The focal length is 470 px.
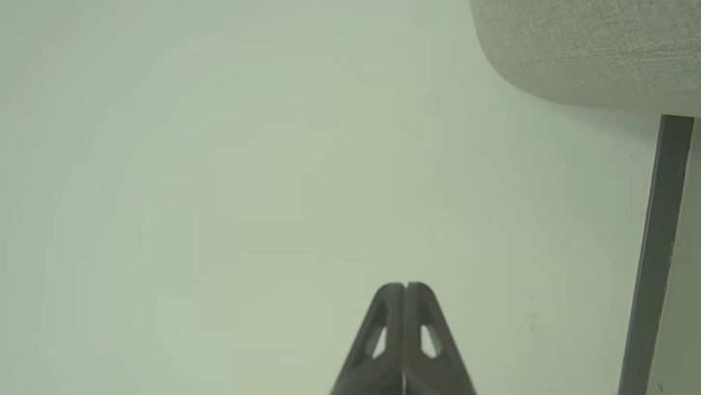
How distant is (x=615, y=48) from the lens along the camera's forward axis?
236mm

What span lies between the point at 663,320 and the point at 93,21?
2.669ft

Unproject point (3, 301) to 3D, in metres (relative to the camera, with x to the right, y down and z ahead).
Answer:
(-0.406, 0.123, 0.600)

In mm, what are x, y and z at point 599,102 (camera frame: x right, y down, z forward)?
(180, -70, 336)

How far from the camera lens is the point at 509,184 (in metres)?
0.595

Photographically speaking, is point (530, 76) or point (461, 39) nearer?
point (530, 76)

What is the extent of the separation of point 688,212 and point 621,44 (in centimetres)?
50.4

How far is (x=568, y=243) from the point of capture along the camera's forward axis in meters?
0.619

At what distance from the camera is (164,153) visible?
57.1 cm

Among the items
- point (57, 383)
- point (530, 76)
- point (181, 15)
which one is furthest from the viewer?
point (57, 383)

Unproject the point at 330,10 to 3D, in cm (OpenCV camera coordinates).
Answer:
(-1.6, -19.0, 53.9)

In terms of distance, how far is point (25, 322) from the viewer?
0.608 metres

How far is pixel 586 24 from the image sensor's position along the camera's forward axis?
0.817 ft

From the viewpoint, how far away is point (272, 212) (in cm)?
59.3

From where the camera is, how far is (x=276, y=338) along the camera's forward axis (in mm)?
633

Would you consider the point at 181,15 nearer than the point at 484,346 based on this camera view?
Yes

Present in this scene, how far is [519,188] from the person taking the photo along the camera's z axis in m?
0.597

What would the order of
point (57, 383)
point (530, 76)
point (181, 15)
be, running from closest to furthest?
point (530, 76) < point (181, 15) < point (57, 383)

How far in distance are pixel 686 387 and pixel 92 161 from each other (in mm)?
824

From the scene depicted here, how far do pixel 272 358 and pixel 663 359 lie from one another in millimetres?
593

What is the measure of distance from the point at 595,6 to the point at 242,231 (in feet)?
1.508

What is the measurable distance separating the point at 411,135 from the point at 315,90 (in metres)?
0.117
